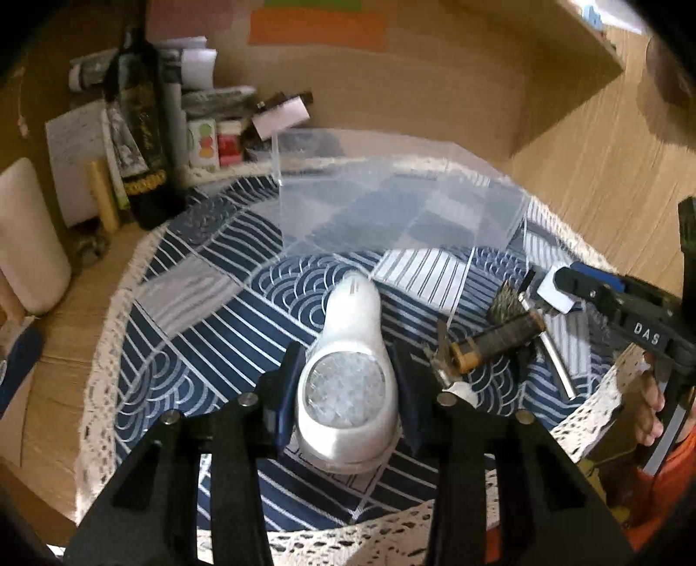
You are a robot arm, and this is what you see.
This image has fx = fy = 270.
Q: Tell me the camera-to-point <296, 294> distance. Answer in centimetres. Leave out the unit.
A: 19.3
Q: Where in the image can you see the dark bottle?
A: <144, 131>
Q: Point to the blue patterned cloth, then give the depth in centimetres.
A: <209, 270>, 19.9 cm
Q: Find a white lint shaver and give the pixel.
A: <348, 348>
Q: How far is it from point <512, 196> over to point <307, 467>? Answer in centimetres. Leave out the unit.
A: 27.8
